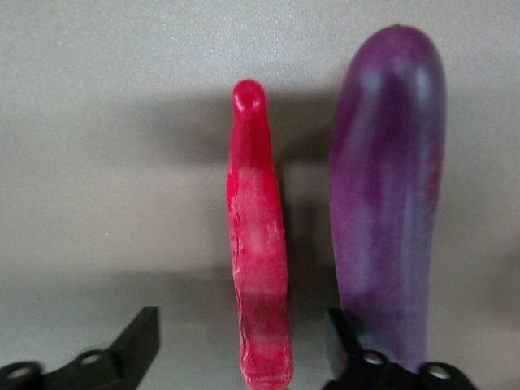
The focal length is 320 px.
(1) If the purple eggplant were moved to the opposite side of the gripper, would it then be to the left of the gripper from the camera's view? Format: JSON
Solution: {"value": "yes"}
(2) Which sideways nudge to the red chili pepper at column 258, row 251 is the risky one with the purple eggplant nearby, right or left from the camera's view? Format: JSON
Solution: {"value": "right"}
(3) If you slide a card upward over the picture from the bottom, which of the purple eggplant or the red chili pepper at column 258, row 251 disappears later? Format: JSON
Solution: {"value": "the purple eggplant"}
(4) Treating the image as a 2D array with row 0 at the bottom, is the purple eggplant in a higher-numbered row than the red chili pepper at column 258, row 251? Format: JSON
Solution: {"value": "yes"}
